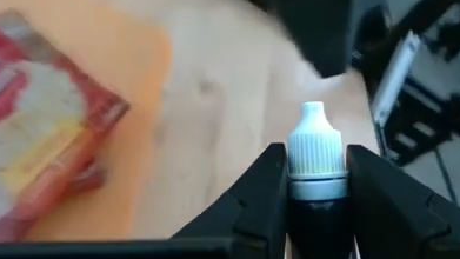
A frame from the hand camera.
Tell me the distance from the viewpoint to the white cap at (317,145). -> 10.2 centimeters
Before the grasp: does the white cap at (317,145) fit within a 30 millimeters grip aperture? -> Yes
